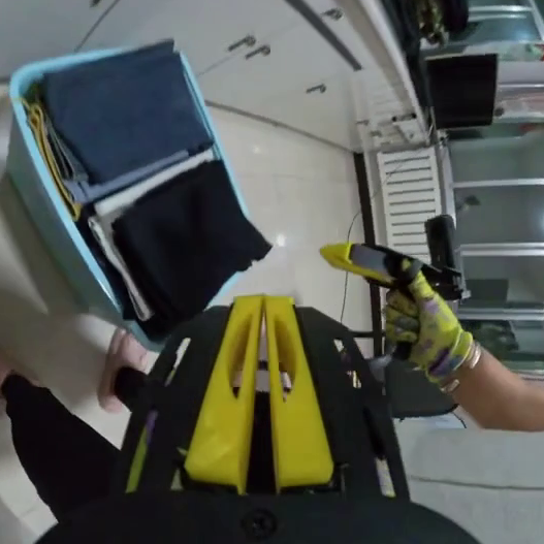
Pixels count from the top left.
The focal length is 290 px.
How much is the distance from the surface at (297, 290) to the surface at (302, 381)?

About 1748 mm apart.

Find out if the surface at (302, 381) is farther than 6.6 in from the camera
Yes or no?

no

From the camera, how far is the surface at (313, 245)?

It's about 1986 mm away.

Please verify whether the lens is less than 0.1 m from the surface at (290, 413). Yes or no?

yes

